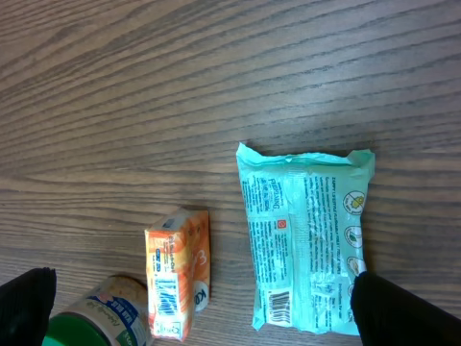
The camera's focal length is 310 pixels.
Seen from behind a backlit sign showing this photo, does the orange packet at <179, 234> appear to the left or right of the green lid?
left
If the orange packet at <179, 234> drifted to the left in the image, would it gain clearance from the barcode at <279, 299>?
yes
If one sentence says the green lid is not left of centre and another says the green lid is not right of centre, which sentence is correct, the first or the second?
the second
